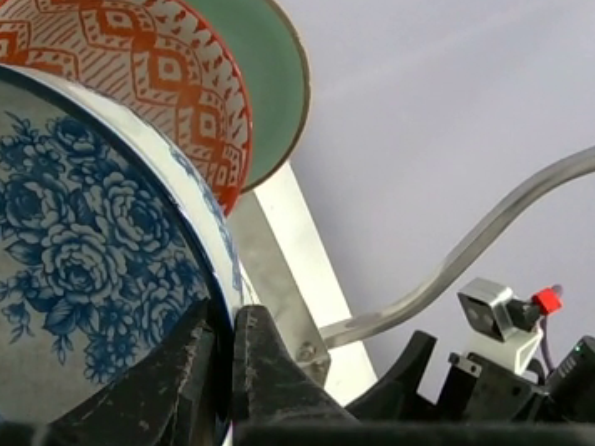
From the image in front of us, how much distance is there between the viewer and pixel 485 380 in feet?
1.690

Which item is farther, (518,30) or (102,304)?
(518,30)

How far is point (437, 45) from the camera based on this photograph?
791 mm

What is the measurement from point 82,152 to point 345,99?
69.2cm

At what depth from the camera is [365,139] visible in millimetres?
829

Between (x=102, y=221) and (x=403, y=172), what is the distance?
0.689 metres

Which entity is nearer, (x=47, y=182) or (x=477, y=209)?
(x=47, y=182)

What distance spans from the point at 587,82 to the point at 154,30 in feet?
2.060

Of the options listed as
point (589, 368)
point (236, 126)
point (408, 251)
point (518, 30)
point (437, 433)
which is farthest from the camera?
point (408, 251)

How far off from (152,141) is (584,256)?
751 millimetres

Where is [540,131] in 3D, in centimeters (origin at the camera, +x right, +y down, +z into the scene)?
(28.0, -10.6, 78.2)

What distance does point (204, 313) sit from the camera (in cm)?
13.2

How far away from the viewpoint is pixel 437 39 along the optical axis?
31.08 inches

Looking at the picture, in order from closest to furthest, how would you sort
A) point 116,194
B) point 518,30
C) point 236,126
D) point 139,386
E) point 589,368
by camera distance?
1. point 139,386
2. point 116,194
3. point 236,126
4. point 589,368
5. point 518,30

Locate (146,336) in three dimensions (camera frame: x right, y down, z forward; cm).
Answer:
(-3.9, 2.9, 16.7)

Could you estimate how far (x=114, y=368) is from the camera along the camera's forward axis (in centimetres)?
16.9

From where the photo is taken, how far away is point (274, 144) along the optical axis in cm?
35.5

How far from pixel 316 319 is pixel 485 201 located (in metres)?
0.265

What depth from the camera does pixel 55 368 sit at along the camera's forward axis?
0.564 feet

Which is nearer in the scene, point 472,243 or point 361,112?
point 472,243

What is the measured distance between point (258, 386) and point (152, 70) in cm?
21.5

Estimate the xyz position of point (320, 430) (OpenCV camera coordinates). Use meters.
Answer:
(0.001, 0.011, 0.034)

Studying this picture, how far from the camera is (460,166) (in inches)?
31.84
